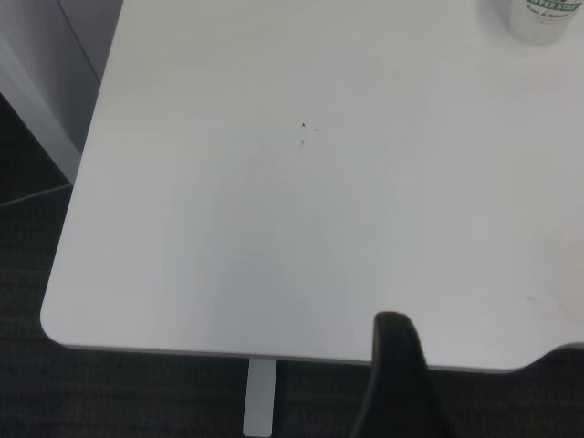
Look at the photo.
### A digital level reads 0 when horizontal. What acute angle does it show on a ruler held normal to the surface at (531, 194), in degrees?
90

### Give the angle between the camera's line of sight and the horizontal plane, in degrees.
63

